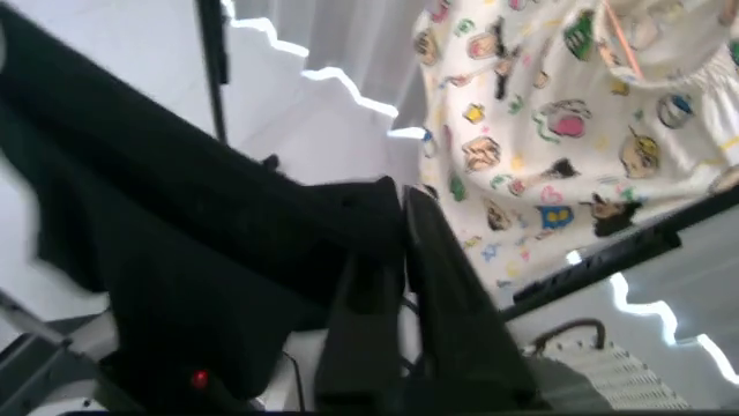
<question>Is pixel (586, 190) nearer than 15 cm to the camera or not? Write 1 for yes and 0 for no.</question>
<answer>0</answer>
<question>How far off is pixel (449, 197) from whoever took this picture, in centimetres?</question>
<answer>55.2 cm.</answer>
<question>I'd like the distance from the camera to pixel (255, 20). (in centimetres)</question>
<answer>144.7 cm.</answer>
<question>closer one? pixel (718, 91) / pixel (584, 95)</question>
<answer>Pixel (718, 91).</answer>
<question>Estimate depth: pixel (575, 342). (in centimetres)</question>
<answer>65.4 cm.</answer>
